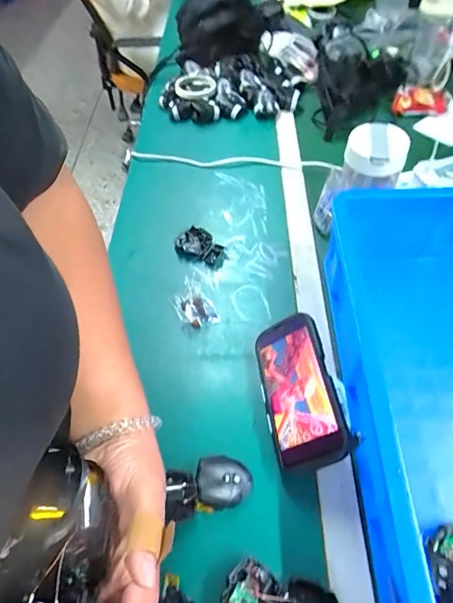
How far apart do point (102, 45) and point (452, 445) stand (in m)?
1.800

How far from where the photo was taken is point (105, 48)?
1.588 metres

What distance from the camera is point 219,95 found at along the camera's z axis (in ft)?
2.873

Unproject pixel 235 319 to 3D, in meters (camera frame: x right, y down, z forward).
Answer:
(0.012, 0.025, 0.565)

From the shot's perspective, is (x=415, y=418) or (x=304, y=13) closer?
(x=415, y=418)

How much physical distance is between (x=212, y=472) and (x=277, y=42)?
1061 mm

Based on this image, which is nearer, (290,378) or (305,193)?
(290,378)

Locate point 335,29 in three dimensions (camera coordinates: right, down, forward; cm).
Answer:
(23.2, -57.8, 84.6)

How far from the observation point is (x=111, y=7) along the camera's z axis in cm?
138.3

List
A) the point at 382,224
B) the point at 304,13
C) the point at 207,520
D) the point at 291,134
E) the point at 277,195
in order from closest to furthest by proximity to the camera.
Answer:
1. the point at 207,520
2. the point at 382,224
3. the point at 277,195
4. the point at 291,134
5. the point at 304,13

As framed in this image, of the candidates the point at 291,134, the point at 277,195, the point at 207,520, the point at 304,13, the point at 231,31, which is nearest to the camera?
the point at 207,520

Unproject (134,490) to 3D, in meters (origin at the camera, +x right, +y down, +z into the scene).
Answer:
(-0.054, 0.111, 0.234)

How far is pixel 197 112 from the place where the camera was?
2.840ft

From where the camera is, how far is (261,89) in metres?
0.883

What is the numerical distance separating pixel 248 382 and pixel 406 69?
86.9cm

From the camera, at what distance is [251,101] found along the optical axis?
879mm

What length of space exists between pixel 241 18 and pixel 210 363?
0.877 meters

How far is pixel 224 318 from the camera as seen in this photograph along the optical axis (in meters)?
0.567

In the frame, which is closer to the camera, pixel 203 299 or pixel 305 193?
pixel 203 299

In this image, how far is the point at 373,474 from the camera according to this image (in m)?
0.410

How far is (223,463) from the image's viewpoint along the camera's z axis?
43.6cm

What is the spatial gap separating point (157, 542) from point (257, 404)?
0.286 meters

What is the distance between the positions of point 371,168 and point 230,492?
1.467 feet
